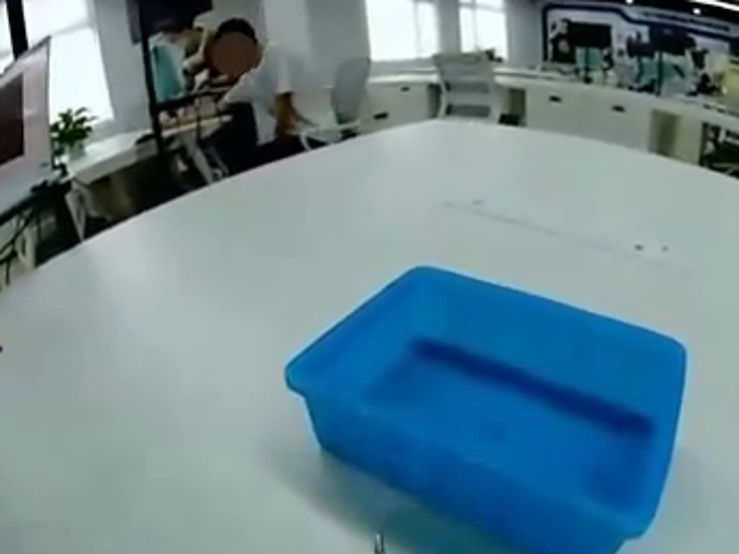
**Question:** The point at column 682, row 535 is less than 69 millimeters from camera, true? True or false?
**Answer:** False.

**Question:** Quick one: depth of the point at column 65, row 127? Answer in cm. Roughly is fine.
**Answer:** 236 centimeters.

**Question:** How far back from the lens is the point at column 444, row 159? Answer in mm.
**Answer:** 740 millimeters.

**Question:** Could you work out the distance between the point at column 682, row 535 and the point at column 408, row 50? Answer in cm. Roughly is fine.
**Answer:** 601 centimeters.

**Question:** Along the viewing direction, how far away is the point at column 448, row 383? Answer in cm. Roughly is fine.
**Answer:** 26 centimeters.

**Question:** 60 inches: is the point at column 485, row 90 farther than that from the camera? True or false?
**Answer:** True.

